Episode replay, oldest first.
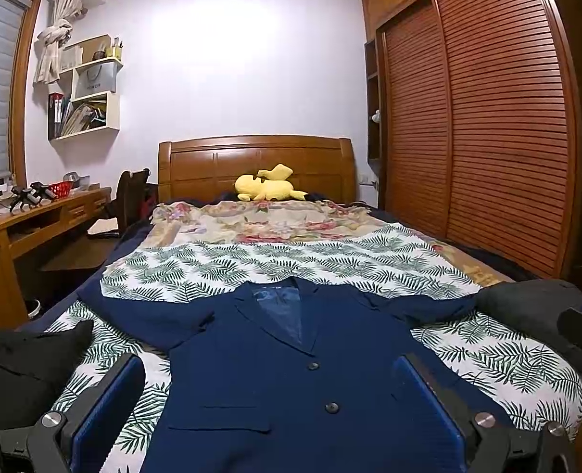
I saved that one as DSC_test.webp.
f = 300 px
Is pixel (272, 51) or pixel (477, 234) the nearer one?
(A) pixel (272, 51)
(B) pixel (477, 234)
B
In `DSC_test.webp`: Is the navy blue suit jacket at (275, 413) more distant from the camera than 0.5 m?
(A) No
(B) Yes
A
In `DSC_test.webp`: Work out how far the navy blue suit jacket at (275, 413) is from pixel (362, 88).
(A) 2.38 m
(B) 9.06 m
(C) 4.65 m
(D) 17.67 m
A
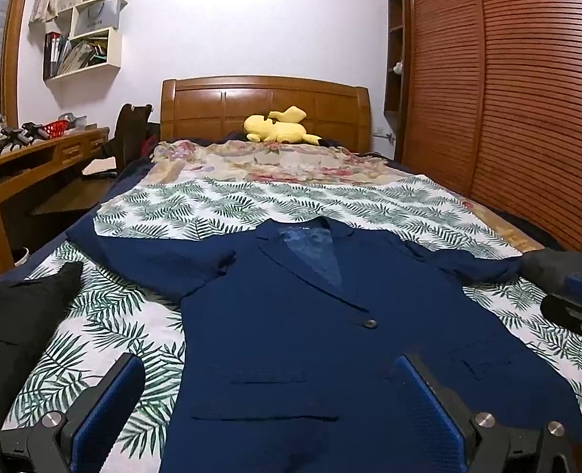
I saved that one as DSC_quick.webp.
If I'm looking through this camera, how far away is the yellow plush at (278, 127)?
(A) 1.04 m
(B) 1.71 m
B
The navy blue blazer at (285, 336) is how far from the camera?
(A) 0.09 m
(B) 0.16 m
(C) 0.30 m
C
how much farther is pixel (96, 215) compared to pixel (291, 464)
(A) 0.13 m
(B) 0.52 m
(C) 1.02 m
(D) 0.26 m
B
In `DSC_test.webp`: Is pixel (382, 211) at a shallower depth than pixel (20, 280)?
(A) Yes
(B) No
B
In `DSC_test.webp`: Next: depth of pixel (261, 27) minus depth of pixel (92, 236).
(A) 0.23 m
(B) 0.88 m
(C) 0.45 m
C
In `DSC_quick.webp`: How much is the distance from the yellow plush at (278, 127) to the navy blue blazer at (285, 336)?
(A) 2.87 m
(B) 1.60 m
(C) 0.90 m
B
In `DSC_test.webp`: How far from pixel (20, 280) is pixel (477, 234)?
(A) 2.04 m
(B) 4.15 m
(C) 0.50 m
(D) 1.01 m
A
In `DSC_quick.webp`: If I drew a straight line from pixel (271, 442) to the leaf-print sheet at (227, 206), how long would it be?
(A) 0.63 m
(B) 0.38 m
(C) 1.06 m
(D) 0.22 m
A
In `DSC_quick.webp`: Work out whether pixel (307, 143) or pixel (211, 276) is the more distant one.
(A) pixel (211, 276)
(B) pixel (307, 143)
B
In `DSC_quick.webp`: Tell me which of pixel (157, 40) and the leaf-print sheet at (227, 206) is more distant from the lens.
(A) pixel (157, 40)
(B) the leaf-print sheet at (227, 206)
A
